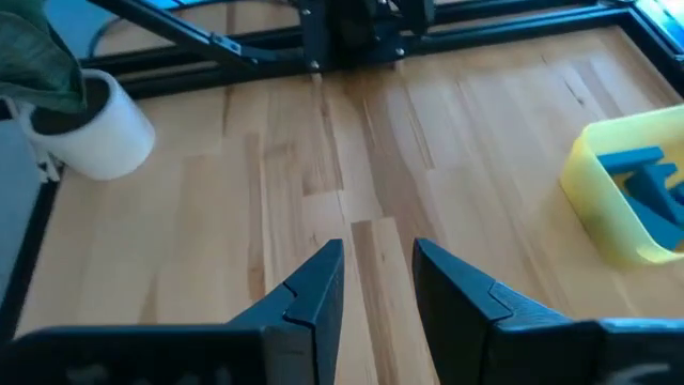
Q: What lateral offset separates the yellow bin near 652,128 from the gripper's fingertips? A rough figure will do. Tell me briefly.
A: 28 cm to the right or so.
Q: How far is it, along the gripper's heading, from the fingertips to the block near 621,162? A rough figure will do. Tell me briefly.
A: 23 cm more.
Q: whats the distance to the potted plant near 81,121 from the gripper fingers
A rough figure will do. Tell me briefly.
A: approx 37 cm
Q: Do we move right or left to line up with the block near 621,162? Answer in a sentence.
A: For the block near 621,162, it's right.
Q: The yellow bin near 652,128 — how far ahead of the fingertips along the approach axis? A rough figure will do. Tell me briefly.
A: Roughly 23 cm ahead of the tips.
